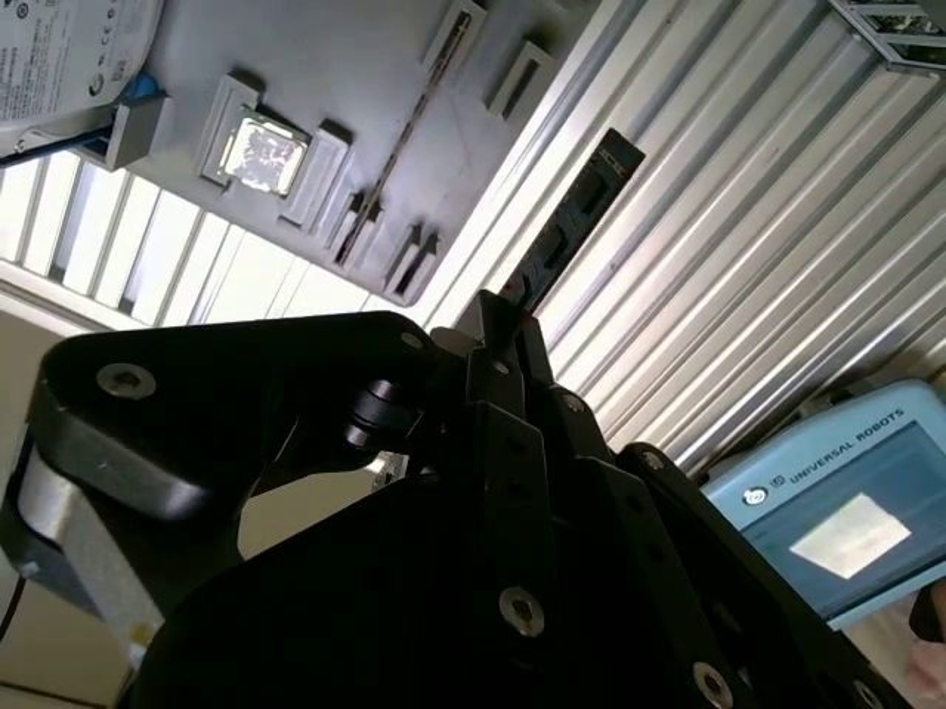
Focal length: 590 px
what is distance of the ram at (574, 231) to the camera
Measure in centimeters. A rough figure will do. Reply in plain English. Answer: The ram at (574, 231) lies at roughly 14 centimeters from the camera.
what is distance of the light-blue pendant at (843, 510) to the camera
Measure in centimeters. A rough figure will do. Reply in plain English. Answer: The light-blue pendant at (843, 510) lies at roughly 40 centimeters from the camera.
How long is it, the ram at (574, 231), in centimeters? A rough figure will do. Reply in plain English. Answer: Measured along its longest side, the ram at (574, 231) is about 5 centimeters.
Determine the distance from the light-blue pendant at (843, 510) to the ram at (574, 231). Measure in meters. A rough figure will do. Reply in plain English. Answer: A string stretched from the light-blue pendant at (843, 510) to the ram at (574, 231) would measure 0.38 meters.
